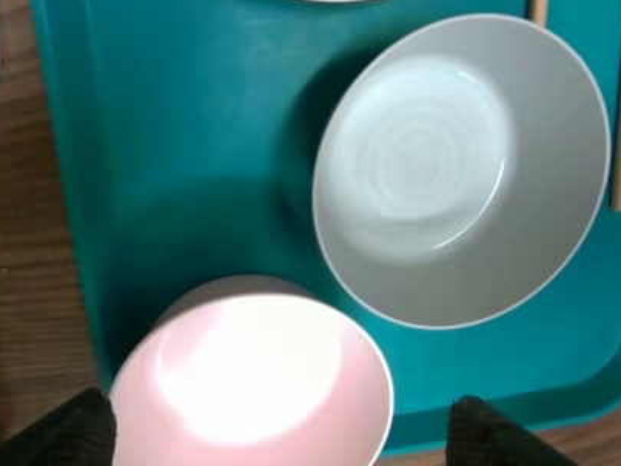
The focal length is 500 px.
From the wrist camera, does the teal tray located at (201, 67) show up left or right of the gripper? The answer is left.
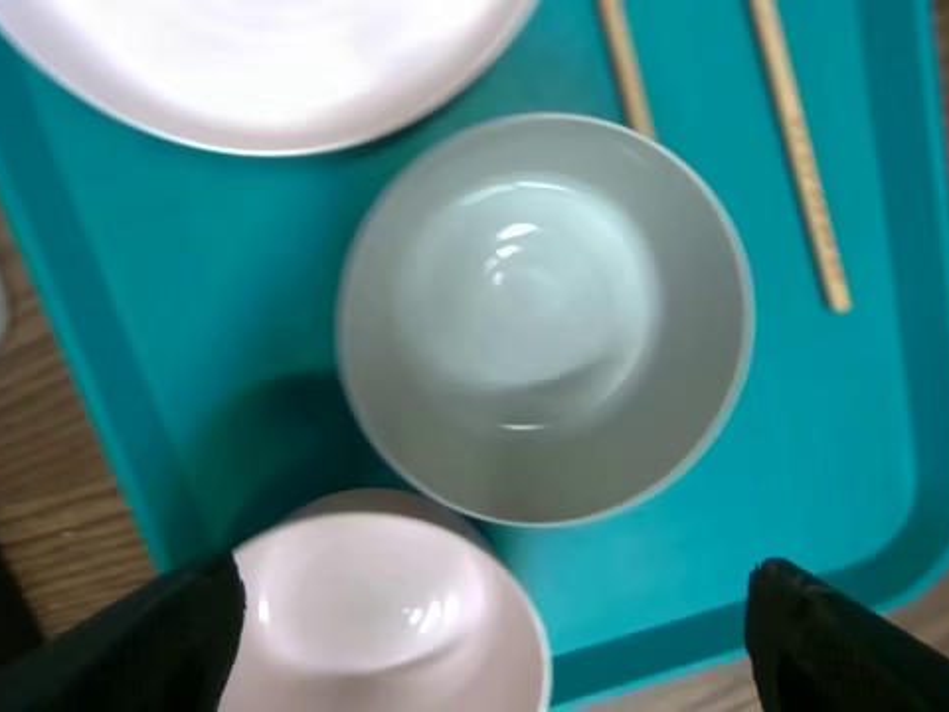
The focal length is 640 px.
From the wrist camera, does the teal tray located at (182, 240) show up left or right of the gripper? The answer is left.
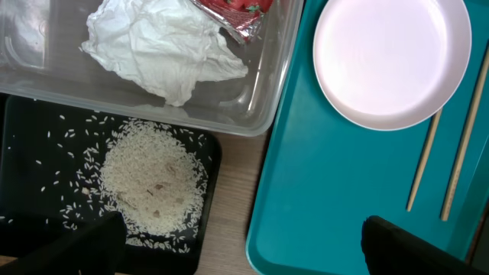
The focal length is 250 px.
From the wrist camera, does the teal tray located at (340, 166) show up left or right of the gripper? The answer is right.
